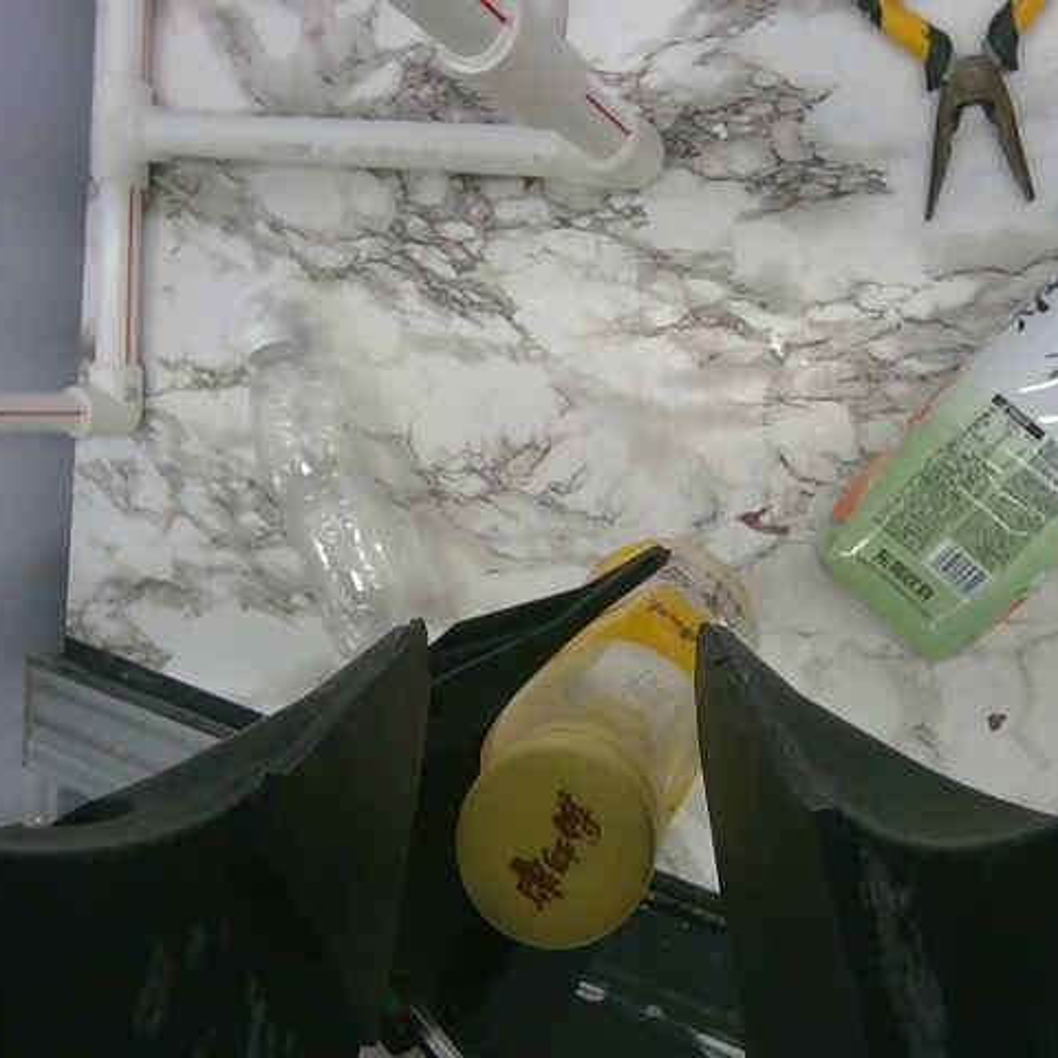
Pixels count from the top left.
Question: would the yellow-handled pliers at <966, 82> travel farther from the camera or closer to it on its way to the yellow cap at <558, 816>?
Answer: Closer.

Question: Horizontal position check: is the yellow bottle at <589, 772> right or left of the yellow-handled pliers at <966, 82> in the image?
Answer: Left.

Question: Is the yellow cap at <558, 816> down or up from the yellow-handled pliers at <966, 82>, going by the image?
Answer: Down.

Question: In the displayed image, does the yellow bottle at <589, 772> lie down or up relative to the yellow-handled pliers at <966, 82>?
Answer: Down.

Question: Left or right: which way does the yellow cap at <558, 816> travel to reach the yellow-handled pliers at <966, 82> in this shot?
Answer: Right.

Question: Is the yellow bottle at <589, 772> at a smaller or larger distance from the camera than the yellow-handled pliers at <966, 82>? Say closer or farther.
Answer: Closer.

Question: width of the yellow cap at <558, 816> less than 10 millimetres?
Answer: No.

